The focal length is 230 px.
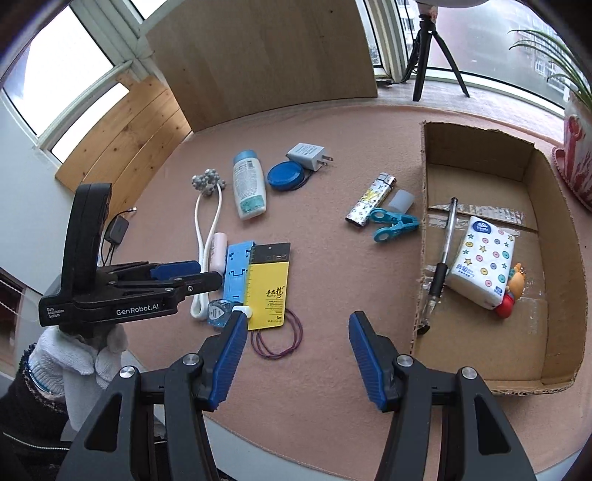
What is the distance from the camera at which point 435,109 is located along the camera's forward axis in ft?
0.941

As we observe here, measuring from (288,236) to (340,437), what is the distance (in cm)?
22.0

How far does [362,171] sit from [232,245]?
19.3 centimetres

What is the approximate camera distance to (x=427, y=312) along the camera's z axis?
0.166 metres

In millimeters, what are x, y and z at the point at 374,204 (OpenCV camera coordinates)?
(85, -57, 235)

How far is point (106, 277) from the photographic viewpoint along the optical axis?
0.520 ft

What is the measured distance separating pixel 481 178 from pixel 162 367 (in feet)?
1.579

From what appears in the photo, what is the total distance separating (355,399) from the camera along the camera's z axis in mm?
163

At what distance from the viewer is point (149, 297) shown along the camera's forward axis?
0.138m

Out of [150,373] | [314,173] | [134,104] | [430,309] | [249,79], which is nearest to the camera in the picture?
[150,373]

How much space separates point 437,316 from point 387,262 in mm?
73

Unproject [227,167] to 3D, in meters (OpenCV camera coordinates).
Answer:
(-0.131, -0.168, 0.394)

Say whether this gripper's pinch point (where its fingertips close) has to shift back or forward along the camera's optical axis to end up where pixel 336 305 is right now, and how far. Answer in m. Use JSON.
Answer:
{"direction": "forward", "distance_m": 0.081}

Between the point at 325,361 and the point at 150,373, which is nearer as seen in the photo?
the point at 150,373

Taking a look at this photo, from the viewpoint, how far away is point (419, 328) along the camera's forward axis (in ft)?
0.518

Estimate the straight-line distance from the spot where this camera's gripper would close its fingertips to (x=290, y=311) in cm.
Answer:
9.3

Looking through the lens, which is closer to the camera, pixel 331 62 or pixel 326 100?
pixel 331 62

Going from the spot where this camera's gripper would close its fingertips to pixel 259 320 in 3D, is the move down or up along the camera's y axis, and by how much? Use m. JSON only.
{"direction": "down", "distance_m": 0.029}

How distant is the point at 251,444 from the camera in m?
0.167

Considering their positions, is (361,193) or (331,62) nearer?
(361,193)

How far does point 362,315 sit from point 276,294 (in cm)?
13.5

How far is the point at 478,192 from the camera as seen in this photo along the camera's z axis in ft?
0.649

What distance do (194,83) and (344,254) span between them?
61.3 cm

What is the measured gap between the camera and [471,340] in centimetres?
14.4

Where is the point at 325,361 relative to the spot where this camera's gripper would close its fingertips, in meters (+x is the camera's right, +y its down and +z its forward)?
(0.025, 0.057, 0.060)

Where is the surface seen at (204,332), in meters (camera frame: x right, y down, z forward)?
(-0.109, 0.089, 0.246)

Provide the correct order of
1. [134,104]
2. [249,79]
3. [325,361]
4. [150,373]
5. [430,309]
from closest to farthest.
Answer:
[150,373] → [430,309] → [325,361] → [249,79] → [134,104]
